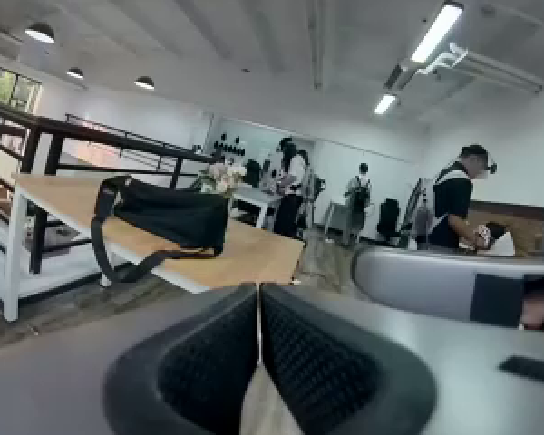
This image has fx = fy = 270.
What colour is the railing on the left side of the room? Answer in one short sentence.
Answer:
The railing is black.
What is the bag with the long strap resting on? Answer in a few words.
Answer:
a wooden-topped table
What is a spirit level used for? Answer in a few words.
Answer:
checking if a surface is level
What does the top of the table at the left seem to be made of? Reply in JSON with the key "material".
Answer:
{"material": "wood"}
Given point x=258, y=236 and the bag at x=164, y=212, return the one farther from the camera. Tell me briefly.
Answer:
That would be point x=258, y=236.
